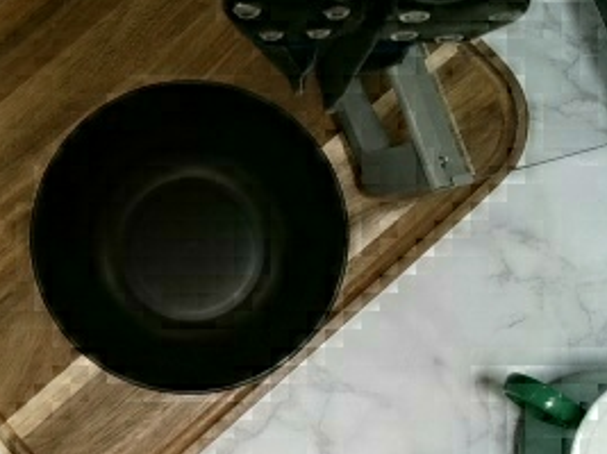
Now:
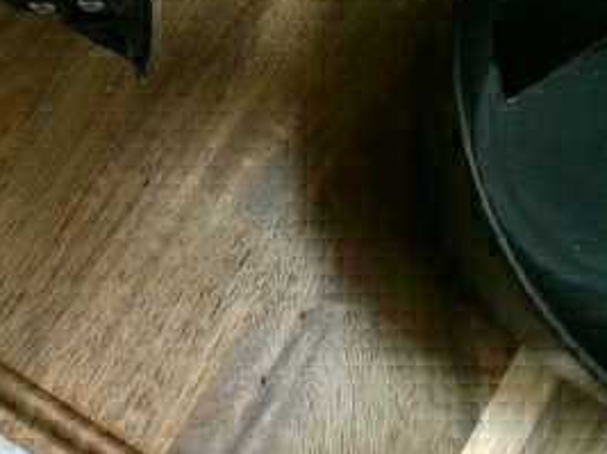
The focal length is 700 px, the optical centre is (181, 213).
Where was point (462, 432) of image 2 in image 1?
[72, 358]
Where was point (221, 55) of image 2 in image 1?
[22, 157]
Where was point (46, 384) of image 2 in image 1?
out of view
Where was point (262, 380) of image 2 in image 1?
out of view
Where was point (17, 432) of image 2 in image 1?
out of view
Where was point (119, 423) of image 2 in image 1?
out of view
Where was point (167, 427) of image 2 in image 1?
out of view
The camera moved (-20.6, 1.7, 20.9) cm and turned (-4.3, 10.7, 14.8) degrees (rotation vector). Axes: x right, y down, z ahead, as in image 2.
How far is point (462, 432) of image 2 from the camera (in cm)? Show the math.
In image 1: (72, 358)
Lens distortion: small
Without the rotation = (72, 358) rotated by (4.3, -10.7, -14.8) degrees = (-27, 350)
Shift in x = -27 - 462 = -489 px
Pixels from centre = -27 - 181 = -208 px
Depth = (focal length * move right - pixels from centre * move ahead) / shift = (700 * (-20.6) - (-208) * 20.9) / (-489) = (-14420 - (-4347.2)) / (-489) = -10072.8 / (-489) = 20.6 cm
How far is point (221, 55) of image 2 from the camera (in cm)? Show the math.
In image 1: (22, 157)
Lens distortion: small
Without the rotation = (22, 157) rotated by (4.3, -10.7, -14.8) degrees = (-141, 162)
Shift in x = -141 - 221 = -362 px
Pixels from centre = -141 - 181 = -322 px
Depth = (focal length * move right - pixels from centre * move ahead) / shift = (700 * (-20.6) - (-322) * 20.9) / (-362) = (-14420 - (-6729.8)) / (-362) = -7690.2 / (-362) = 21.2 cm
